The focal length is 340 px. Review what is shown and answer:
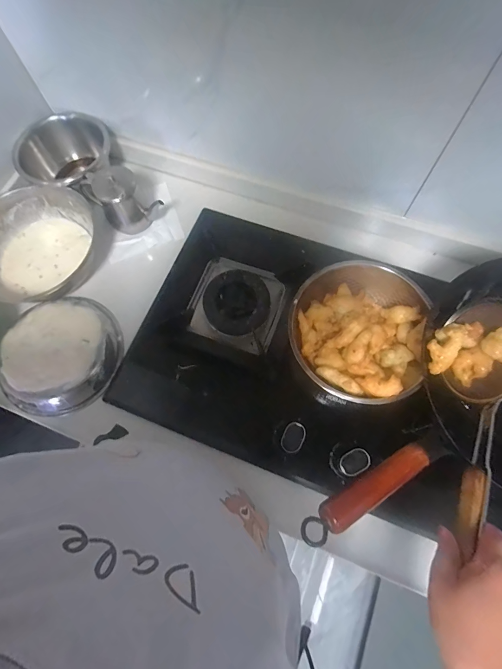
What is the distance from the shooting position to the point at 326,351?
0.568m

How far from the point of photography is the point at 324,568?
119.6cm

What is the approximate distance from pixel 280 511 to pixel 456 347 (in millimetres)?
357

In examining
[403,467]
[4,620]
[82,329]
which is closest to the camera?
[4,620]

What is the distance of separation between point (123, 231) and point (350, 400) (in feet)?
1.842

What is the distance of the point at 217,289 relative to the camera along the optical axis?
2.086 feet

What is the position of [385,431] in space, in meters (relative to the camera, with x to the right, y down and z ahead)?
(0.219, 0.157, 0.552)

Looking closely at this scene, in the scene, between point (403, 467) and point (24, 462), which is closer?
point (24, 462)

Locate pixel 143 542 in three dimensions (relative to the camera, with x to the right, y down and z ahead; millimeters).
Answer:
(-76, 147, 241)

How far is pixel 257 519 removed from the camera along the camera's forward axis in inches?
14.42

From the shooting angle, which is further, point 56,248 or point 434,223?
point 56,248

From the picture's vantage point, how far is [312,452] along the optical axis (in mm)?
564

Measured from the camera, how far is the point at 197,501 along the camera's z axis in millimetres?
318

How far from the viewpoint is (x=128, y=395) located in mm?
612

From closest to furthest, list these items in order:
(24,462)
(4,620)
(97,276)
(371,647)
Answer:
(4,620)
(24,462)
(97,276)
(371,647)

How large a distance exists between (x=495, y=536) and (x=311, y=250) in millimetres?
533

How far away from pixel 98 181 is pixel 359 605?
144.5 cm

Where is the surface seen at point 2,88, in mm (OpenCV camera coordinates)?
(-577, -572, 789)

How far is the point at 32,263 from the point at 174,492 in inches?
23.61

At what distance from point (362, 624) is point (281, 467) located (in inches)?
37.63

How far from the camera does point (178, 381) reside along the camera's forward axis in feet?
2.015

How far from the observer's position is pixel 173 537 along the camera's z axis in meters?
0.259

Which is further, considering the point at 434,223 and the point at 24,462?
the point at 434,223
